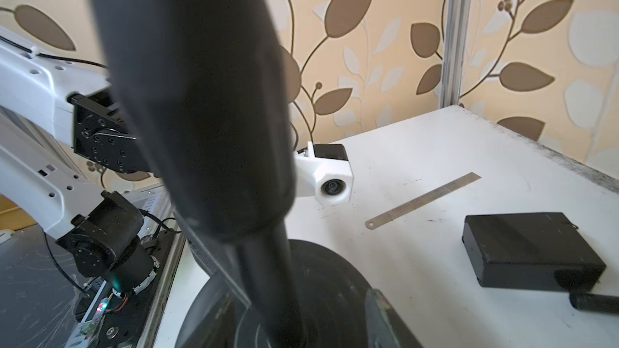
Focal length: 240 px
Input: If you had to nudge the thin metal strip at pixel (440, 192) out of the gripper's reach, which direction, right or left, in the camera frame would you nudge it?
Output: Right
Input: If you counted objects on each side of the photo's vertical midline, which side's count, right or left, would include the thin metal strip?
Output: Right
